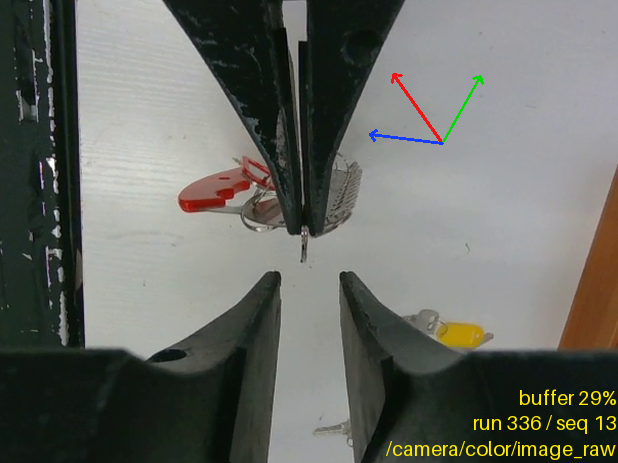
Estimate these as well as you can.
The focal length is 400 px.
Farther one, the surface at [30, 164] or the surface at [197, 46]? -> The surface at [30, 164].
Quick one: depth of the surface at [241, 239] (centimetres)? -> 30.8 cm.
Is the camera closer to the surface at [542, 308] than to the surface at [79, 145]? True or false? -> False.
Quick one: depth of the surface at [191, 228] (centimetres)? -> 30.0 cm.
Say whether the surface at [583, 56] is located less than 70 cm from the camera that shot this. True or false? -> True.
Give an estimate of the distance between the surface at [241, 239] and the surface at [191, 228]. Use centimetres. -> 3.8 cm.
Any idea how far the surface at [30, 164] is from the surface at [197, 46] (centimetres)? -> 24.9 cm.
